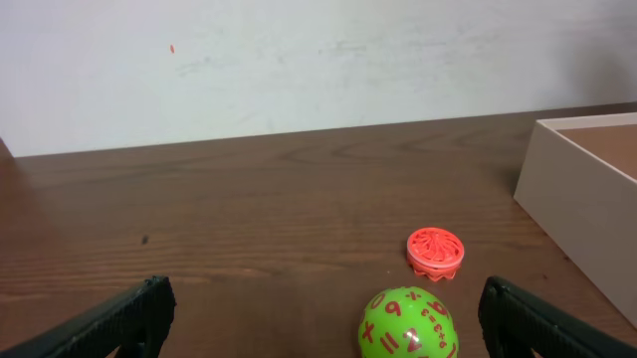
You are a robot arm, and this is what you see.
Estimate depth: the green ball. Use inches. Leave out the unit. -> 7.8
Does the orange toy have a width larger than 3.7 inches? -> no
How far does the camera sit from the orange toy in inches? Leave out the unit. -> 12.0
